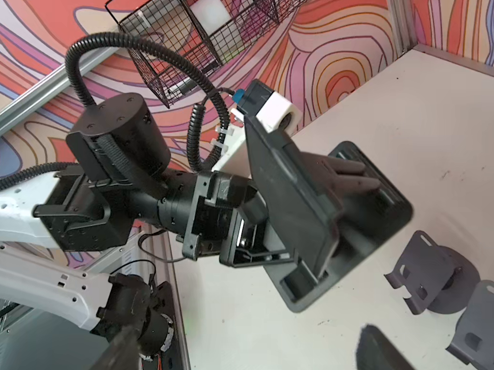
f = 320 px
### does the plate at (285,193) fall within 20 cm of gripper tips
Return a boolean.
True

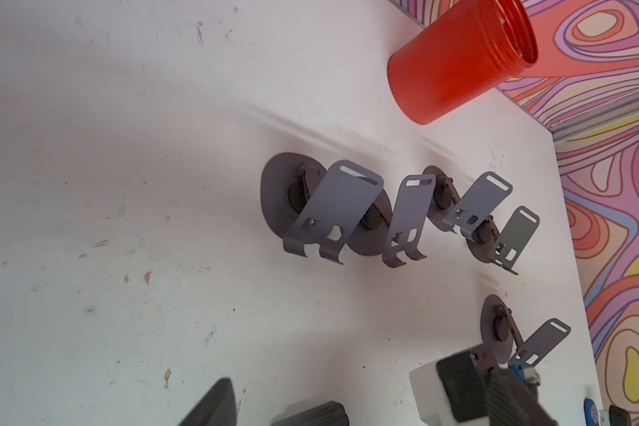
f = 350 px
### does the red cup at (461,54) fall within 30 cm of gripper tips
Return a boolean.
False

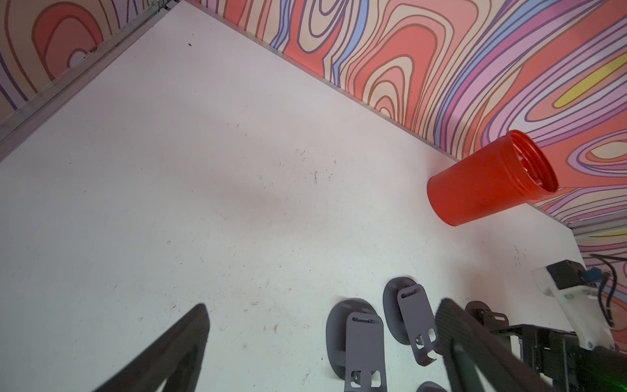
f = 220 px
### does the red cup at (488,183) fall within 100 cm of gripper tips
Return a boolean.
True

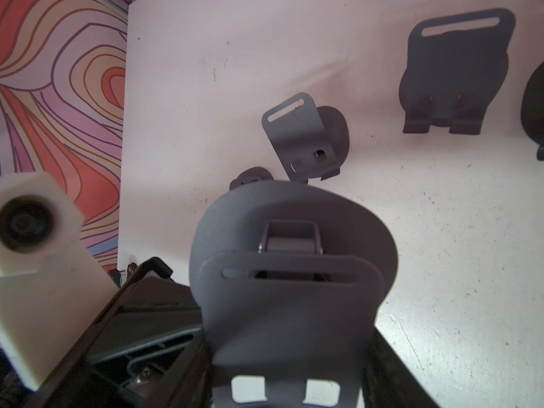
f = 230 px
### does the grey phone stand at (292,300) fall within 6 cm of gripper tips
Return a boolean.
True

